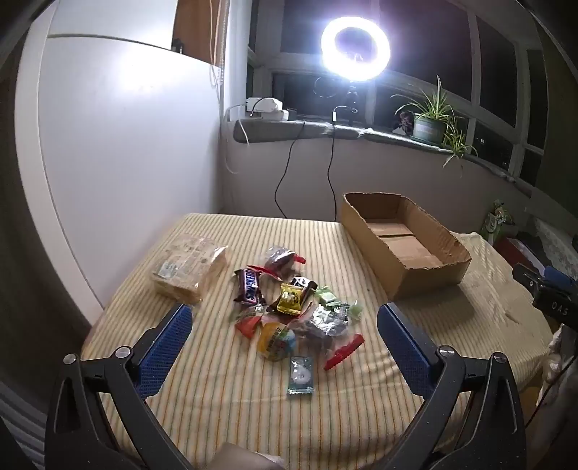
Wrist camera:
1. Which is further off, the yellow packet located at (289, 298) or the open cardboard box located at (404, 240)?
The open cardboard box lies farther out.
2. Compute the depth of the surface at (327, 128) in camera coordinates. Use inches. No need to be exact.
Depth: 25in.
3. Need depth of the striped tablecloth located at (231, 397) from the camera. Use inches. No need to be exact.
I'd say 7in.
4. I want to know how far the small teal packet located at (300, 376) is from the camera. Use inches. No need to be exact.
Roughly 8in.
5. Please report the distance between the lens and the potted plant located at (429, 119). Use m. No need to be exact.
0.60m, roughly.
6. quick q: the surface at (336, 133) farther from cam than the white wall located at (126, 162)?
yes
